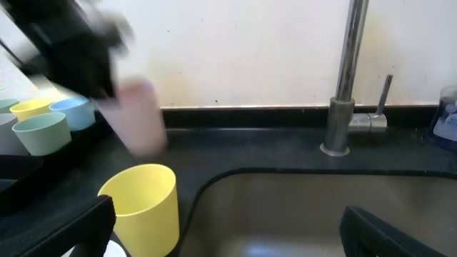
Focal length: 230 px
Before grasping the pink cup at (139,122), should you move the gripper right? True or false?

False.

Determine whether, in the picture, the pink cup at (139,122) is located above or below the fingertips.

Above.

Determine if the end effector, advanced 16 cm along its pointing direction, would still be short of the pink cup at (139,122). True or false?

True.

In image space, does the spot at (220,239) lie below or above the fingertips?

Below.

